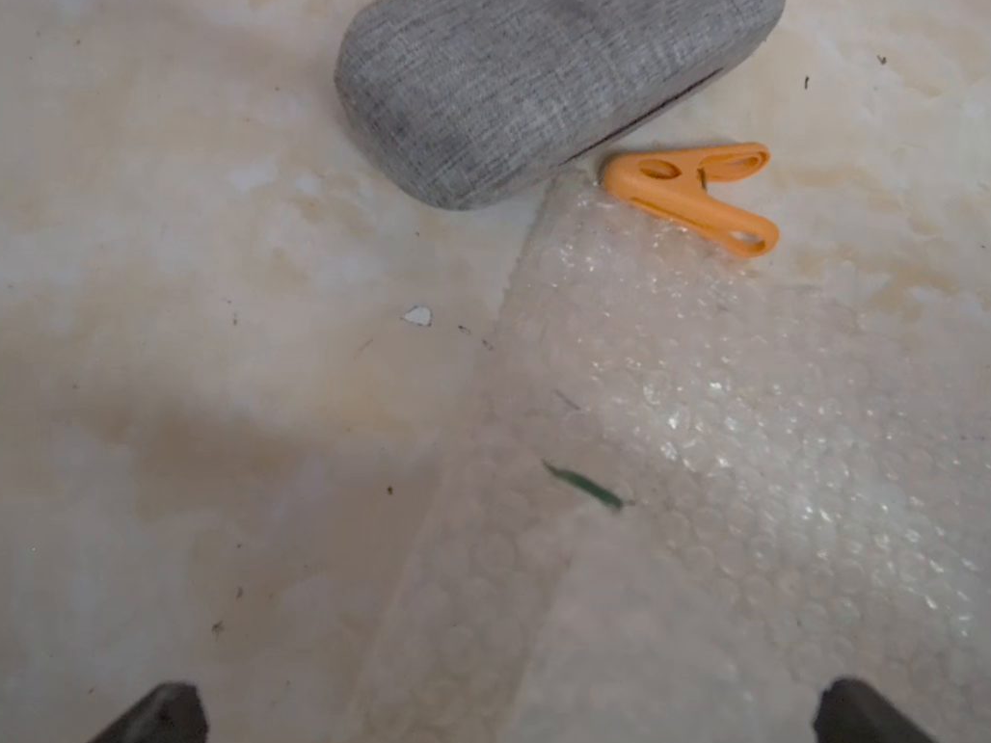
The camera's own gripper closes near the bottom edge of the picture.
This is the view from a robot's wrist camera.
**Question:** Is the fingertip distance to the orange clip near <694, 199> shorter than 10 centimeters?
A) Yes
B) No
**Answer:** B) No

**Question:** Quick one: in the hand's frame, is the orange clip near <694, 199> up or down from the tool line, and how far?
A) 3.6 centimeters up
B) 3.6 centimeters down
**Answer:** A) 3.6 centimeters up

